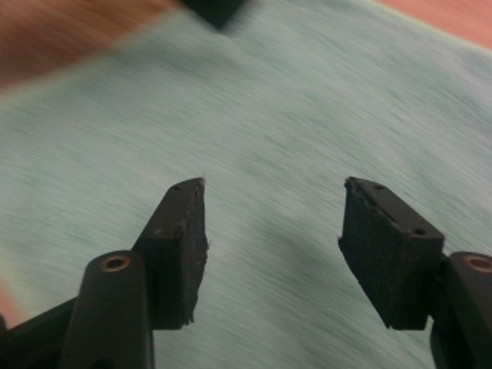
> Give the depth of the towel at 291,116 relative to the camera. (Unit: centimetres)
17.1
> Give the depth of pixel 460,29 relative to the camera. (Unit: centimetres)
20.8
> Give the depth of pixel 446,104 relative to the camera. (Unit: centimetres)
17.4
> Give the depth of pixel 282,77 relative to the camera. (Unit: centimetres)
18.7
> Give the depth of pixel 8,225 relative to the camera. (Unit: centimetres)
14.0
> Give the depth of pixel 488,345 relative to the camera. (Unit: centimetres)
5.0
